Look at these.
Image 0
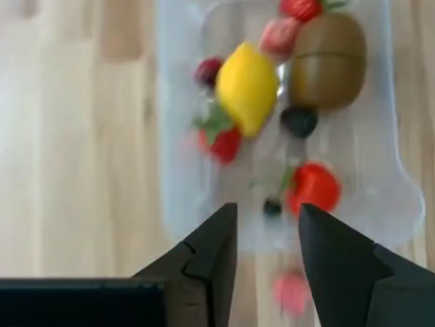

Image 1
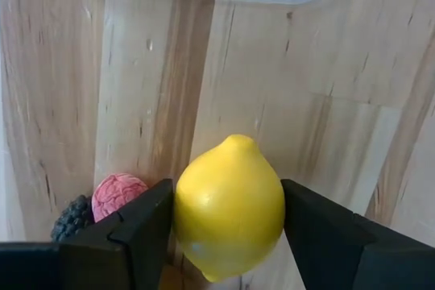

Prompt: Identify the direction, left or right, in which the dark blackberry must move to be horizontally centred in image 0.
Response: left

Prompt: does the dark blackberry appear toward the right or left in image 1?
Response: left

